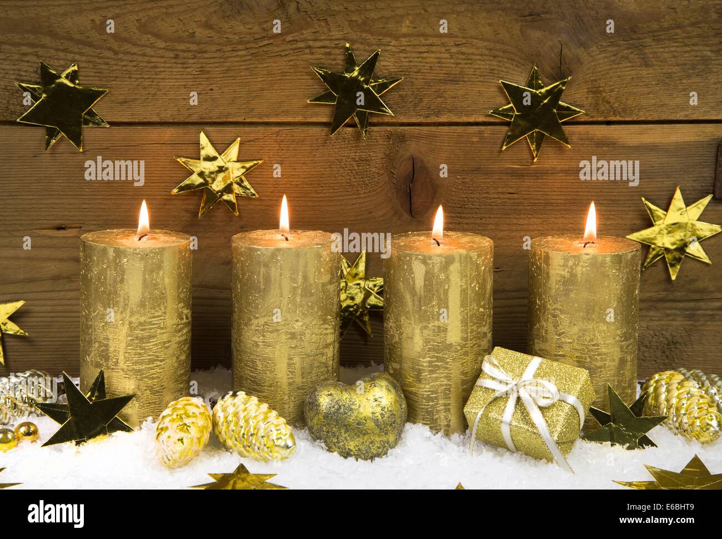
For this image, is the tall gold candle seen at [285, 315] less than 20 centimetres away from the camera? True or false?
false
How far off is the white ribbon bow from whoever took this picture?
54.7 centimetres
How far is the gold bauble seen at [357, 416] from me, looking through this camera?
54.8 centimetres
